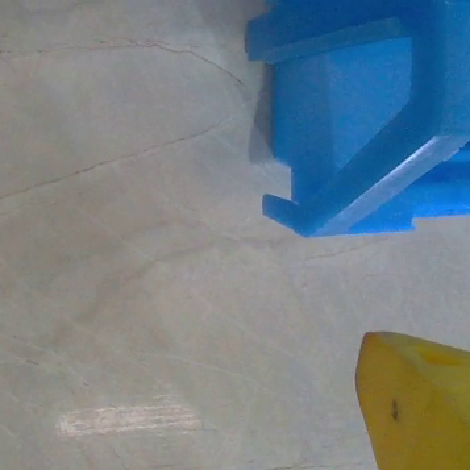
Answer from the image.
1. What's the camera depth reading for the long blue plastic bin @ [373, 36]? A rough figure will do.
Depth: 12 centimeters.
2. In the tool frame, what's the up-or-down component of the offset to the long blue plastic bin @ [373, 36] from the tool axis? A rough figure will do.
Shift 5 centimeters up to line up.
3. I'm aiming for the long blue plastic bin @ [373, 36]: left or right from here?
Right for the long blue plastic bin @ [373, 36].
